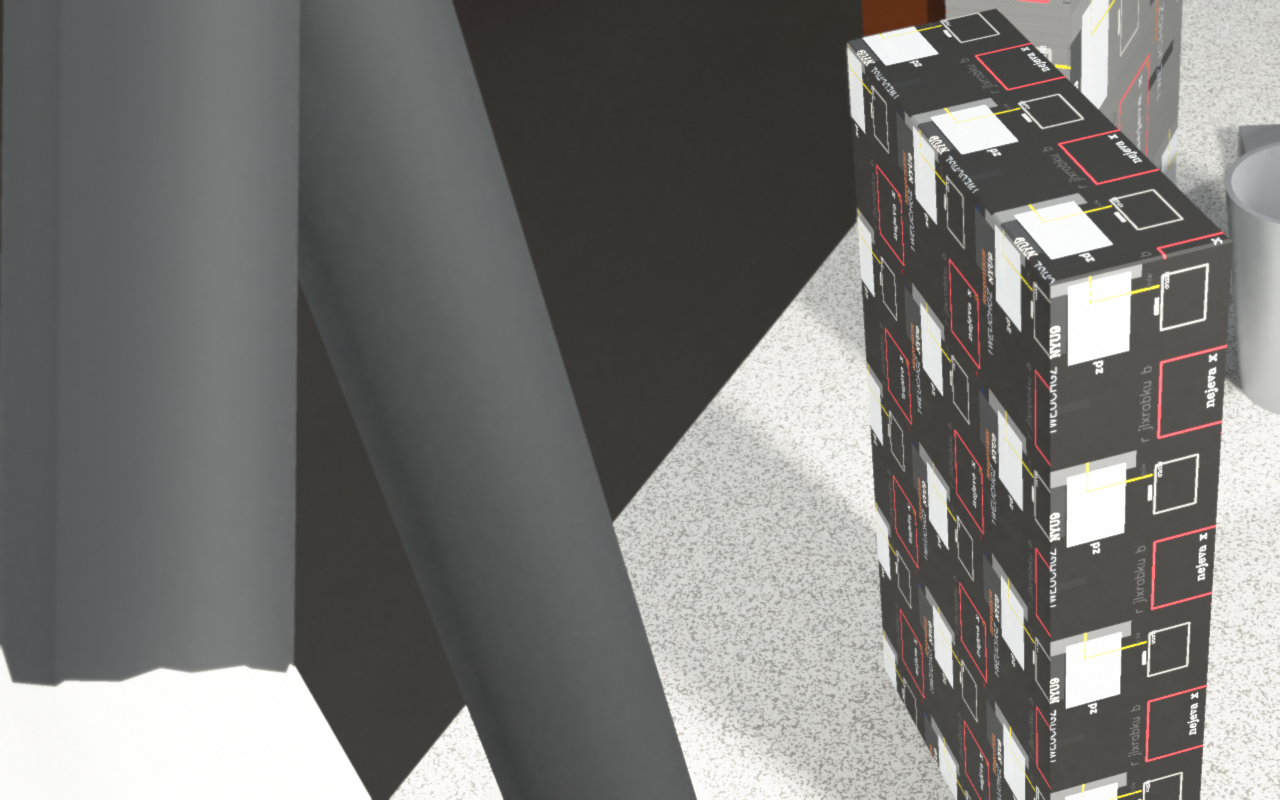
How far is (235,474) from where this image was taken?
370 millimetres

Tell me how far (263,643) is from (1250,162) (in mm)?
734

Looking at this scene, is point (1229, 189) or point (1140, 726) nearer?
point (1140, 726)

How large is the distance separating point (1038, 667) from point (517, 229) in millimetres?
290

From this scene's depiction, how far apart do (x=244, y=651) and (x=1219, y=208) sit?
908 millimetres

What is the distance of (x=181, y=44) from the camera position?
363 millimetres

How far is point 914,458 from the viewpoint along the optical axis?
2.545ft

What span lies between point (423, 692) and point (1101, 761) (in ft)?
4.031

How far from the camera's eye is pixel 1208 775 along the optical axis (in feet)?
2.732

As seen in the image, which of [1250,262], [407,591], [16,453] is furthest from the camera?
[407,591]

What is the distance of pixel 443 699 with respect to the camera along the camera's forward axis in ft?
6.126

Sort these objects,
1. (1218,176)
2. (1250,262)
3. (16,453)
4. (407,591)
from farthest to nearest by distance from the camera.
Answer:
(407,591)
(1218,176)
(1250,262)
(16,453)

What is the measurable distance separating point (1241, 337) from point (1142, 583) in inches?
14.93

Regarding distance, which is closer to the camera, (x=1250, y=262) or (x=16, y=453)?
(x=16, y=453)

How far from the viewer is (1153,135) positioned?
104.1 centimetres

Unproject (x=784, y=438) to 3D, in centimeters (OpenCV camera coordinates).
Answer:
(7.2, 1.9, 104.6)

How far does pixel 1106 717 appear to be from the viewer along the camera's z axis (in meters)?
0.696

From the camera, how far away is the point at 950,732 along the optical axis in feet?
2.688

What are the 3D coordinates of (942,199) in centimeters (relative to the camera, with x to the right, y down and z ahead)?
(9.6, -6.4, 67.0)

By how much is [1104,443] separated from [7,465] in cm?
35.9

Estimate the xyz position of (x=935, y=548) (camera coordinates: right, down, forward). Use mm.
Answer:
(109, 55, 777)

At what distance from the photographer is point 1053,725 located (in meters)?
0.692

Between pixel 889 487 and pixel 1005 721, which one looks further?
pixel 889 487
